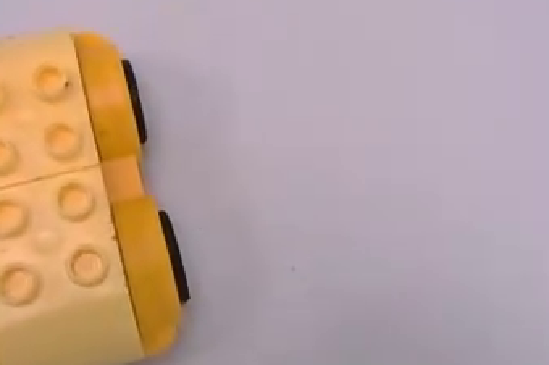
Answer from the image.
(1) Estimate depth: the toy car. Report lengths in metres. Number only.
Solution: 0.173
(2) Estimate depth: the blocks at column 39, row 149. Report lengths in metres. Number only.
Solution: 0.158
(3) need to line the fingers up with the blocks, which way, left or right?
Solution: left
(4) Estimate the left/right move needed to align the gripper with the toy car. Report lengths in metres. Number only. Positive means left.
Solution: 0.042
